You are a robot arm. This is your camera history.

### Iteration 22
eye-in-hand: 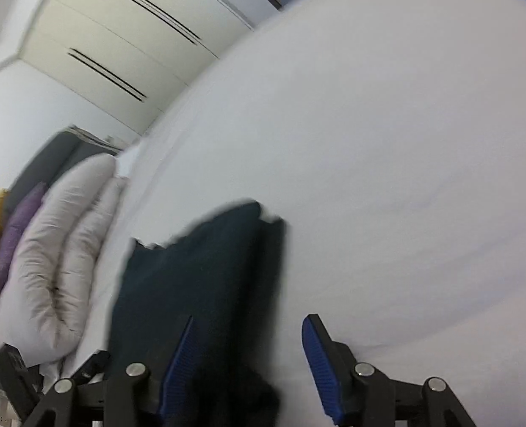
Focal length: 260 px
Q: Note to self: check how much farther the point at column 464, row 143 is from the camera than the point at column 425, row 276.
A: Approximately 0.8 in
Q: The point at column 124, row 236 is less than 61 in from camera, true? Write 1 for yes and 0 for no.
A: 1
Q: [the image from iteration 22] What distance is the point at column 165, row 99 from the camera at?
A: Approximately 95.4 in
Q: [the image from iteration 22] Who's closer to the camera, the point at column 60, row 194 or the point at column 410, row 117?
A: The point at column 410, row 117

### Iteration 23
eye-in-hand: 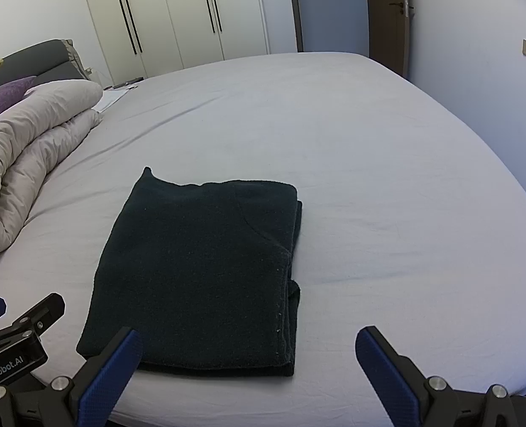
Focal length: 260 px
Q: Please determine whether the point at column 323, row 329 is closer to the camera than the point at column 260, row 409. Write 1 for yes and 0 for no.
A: 0
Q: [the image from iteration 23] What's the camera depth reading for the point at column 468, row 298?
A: Approximately 10.2 in
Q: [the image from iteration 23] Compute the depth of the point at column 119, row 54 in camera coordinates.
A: Approximately 82.3 in
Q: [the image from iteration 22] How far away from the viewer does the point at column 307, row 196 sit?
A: Approximately 9.3 in
